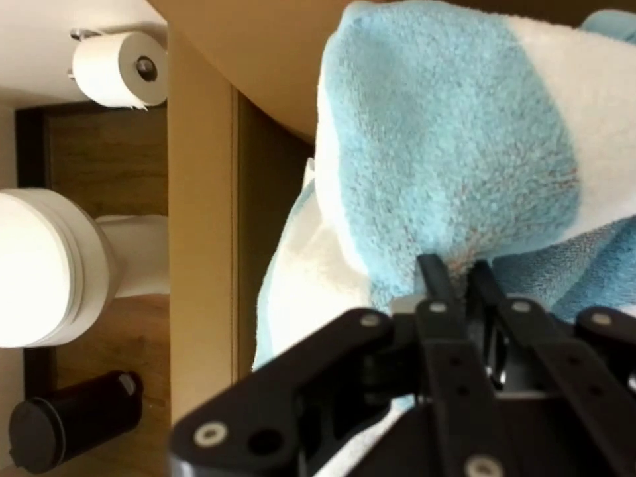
the black cylinder est. width	19 cm
the black cylinder depth from viewpoint	137 cm
